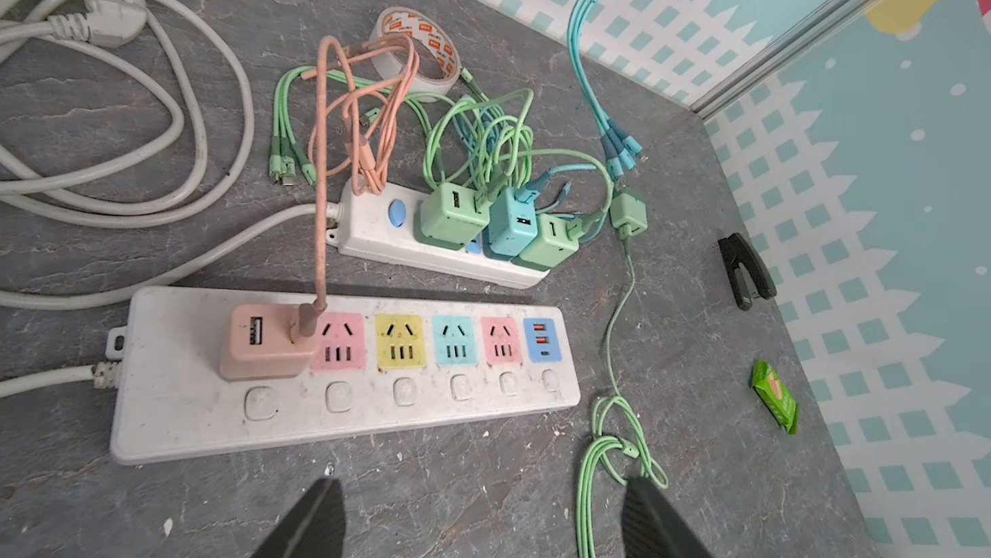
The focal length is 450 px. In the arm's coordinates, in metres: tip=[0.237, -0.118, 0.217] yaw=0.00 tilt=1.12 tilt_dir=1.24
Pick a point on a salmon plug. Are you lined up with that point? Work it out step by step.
Salmon plug: at (264, 342)
Spot straight below the gripper: (266, 531)
Offset right in the picture ≈ -0.031 m
Offset up in the picture ≈ 0.068 m
Picture right, in the arm's axes = (cos(yaw), sin(yaw)) = (cos(0.00), sin(0.00)) = (1.000, 0.000)
Picture up, in the arm's axes = (-sin(yaw), cos(yaw)) = (0.000, 1.000)
Move = offset right × picture right + offset up × picture up = -0.031 × (1.000, 0.000) + 0.068 × (0.000, 1.000) = (-0.031, 0.068) m
New position = tip + move = (0.237, -0.118) + (-0.031, 0.068) = (0.206, -0.050) m
Distance to move = √((-0.031)² + 0.068²) = 0.075 m
Lined up (within 0.02 m)? 0.075 ≥ 0.02, so no
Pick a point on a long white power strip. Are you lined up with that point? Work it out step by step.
Long white power strip: at (173, 388)
Spot straight below the gripper: (266, 531)
Offset right in the picture ≈ -0.061 m
Offset up in the picture ≈ 0.055 m
Picture right, in the arm's axes = (cos(yaw), sin(yaw)) = (cos(0.00), sin(0.00)) = (1.000, 0.000)
Picture up, in the arm's axes = (-sin(yaw), cos(yaw)) = (0.000, 1.000)
Move = offset right × picture right + offset up × picture up = -0.061 × (1.000, 0.000) + 0.055 × (0.000, 1.000) = (-0.061, 0.055) m
New position = tip + move = (0.237, -0.118) + (-0.061, 0.055) = (0.176, -0.063) m
Distance to move = √((-0.061)² + 0.055²) = 0.082 m
Lined up (within 0.02 m)? 0.082 ≥ 0.02, so no
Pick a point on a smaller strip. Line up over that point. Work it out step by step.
Smaller strip: at (385, 234)
Spot straight below the gripper: (266, 531)
Offset right in the picture ≈ 0.036 m
Offset up in the picture ≈ 0.171 m
Picture right, in the arm's axes = (cos(yaw), sin(yaw)) = (cos(0.00), sin(0.00)) = (1.000, 0.000)
Picture up, in the arm's axes = (-sin(yaw), cos(yaw)) = (0.000, 1.000)
Move = offset right × picture right + offset up × picture up = 0.036 × (1.000, 0.000) + 0.171 × (0.000, 1.000) = (0.036, 0.171) m
New position = tip + move = (0.237, -0.118) + (0.036, 0.171) = (0.273, 0.053) m
Distance to move = √(0.036² + 0.171²) = 0.175 m
Lined up already (within 0.02 m)? 0.175 ≥ 0.02, so no
